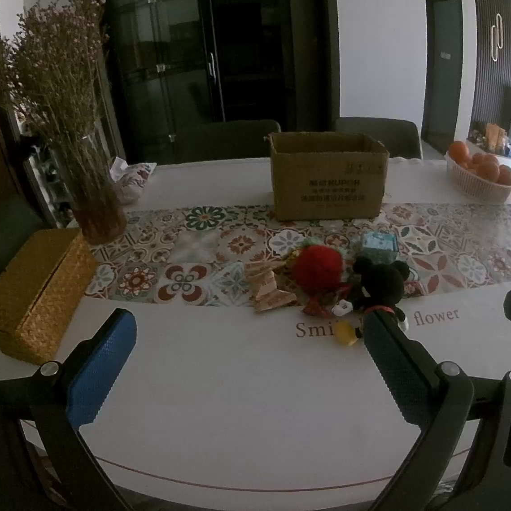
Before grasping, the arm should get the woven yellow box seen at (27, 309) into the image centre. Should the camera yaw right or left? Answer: left
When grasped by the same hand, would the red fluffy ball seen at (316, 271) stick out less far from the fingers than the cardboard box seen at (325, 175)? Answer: yes
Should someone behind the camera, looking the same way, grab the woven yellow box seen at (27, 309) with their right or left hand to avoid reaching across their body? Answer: left
